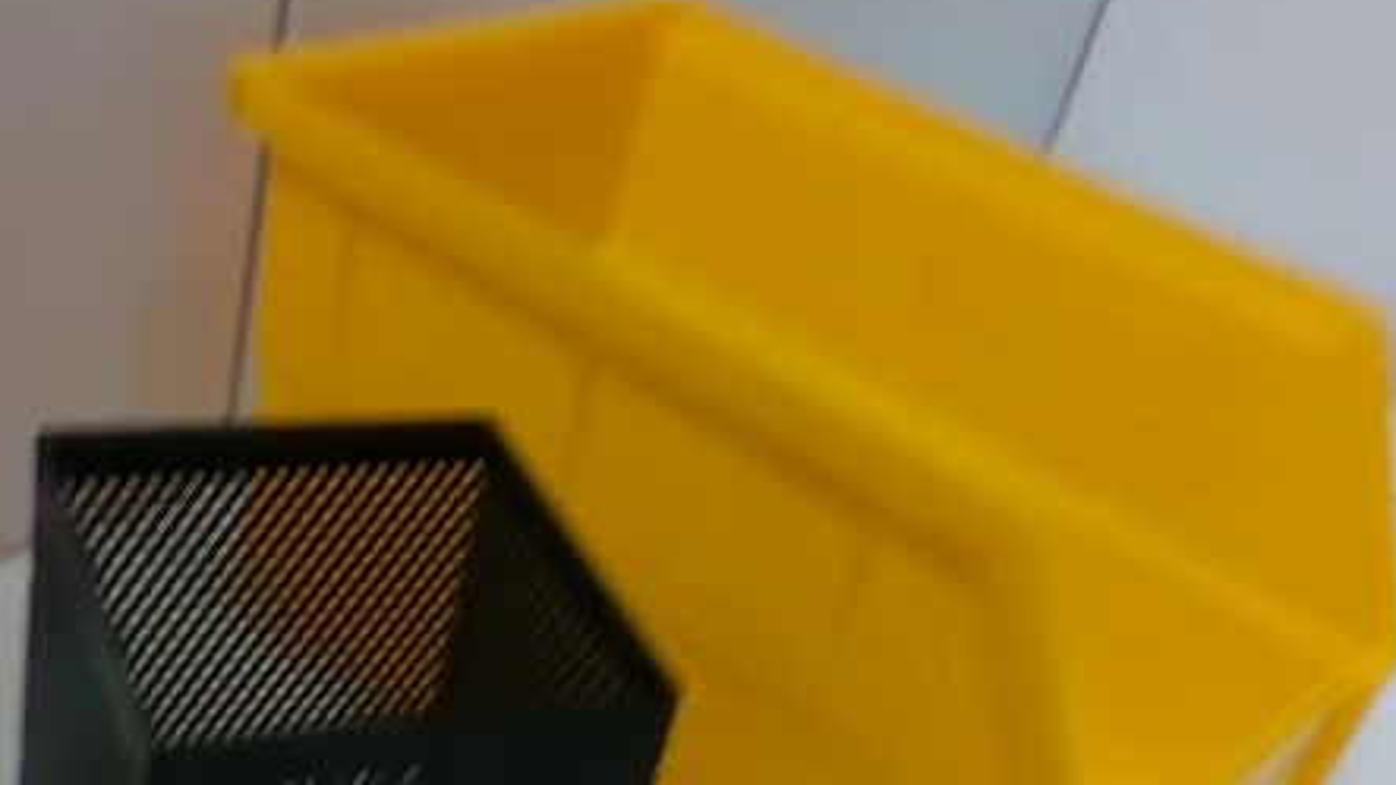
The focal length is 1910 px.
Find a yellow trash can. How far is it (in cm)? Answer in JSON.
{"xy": [912, 534], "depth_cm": 30.1}
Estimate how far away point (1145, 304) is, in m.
0.39
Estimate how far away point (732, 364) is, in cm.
31.0
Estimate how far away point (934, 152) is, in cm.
41.4
